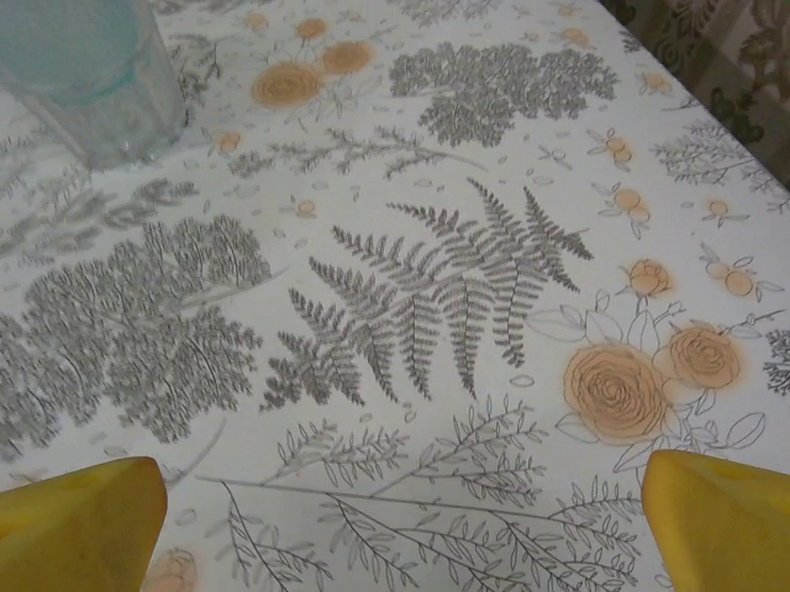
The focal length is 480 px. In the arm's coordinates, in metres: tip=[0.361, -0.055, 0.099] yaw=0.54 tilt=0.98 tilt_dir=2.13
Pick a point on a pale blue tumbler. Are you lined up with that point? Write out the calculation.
Pale blue tumbler: pixel (87, 62)
Where the gripper would land if lowered vertically: (409, 526)
Gap right in the image ~ -0.132 m
Gap up in the image ~ 0.173 m
Image right, in the arm's axes = (cos(yaw), sin(yaw)) = (cos(0.54), sin(0.54)) = (0.858, 0.514)
Image up, in the arm's axes = (-sin(yaw), cos(yaw)) = (-0.514, 0.858)
Move = gap right * image right + gap up * image up = -0.132 * (0.858, 0.514) + 0.173 * (-0.514, 0.858) = (-0.202, 0.081) m
New position = tip + move = (0.361, -0.055) + (-0.202, 0.081) = (0.159, 0.026) m
Length of the move = sqrt((-0.202)**2 + 0.081**2) = 0.218 m
Lined up (within 0.02 m)? 0.218 >= 0.02, so no
